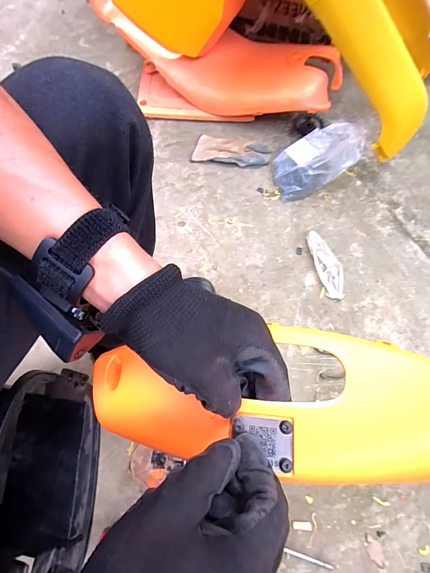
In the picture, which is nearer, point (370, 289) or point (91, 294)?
point (91, 294)

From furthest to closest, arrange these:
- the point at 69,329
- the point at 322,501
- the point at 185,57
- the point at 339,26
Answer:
the point at 185,57 > the point at 339,26 > the point at 322,501 > the point at 69,329

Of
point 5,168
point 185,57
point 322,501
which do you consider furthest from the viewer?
point 185,57

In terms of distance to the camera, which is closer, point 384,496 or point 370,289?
point 384,496

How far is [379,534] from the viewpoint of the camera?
0.500 metres

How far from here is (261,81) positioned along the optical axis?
814mm

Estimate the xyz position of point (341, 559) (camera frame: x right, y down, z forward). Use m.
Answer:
(0.203, 0.440, 0.488)

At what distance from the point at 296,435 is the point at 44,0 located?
1.570 meters

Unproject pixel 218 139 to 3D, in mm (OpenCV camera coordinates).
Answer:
(9, -398, 818)

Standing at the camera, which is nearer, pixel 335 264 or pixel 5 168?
pixel 5 168

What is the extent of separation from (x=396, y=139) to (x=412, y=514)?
0.782m

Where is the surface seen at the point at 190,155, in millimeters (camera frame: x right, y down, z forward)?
(-64, -347, 804)

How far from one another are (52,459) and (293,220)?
2.240ft

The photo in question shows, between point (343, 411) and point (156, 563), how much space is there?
0.488 ft

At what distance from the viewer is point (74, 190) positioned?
0.610 ft

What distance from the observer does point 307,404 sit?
22.0 centimetres

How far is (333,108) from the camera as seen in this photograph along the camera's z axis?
870mm

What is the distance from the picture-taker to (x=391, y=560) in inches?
19.21

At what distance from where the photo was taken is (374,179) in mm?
776

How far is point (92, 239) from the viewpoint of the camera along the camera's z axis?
0.580ft

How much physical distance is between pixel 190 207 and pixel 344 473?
0.648 meters

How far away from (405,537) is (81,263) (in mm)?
660

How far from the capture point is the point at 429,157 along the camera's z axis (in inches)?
31.53
